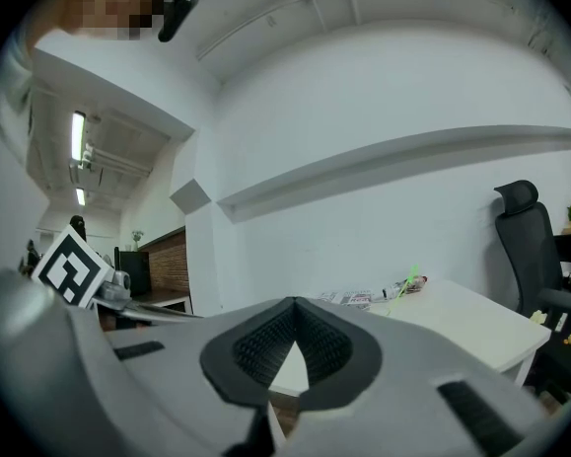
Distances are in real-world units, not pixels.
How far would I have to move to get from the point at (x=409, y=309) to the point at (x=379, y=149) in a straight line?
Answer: Looks like 765 mm.
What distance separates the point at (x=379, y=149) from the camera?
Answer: It's about 649 mm away.
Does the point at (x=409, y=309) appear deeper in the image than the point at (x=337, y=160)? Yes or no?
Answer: no
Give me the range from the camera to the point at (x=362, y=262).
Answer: Depth: 730 mm.
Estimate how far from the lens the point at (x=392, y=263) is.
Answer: It's 658 mm away.
